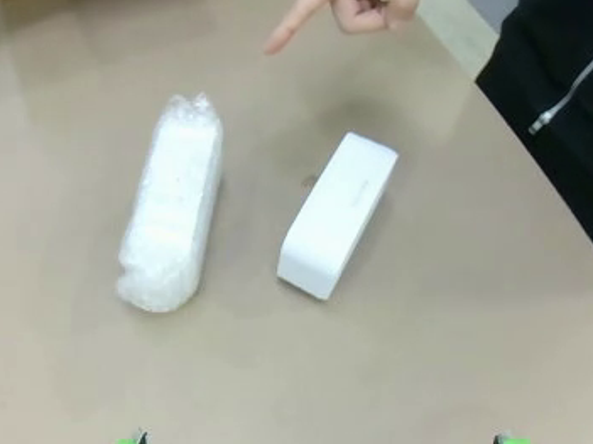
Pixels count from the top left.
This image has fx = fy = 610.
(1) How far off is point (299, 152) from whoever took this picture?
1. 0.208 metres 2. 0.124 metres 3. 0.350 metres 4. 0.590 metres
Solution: 4. 0.590 metres
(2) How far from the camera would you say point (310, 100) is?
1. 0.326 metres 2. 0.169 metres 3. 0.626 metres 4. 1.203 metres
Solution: 3. 0.626 metres
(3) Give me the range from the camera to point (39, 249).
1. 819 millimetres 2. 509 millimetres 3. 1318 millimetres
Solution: 2. 509 millimetres
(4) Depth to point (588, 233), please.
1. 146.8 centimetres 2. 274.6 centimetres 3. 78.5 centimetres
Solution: 3. 78.5 centimetres
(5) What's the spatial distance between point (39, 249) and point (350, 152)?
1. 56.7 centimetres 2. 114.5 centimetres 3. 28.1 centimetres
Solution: 3. 28.1 centimetres
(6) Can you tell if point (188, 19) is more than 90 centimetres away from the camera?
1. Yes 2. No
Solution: 2. No
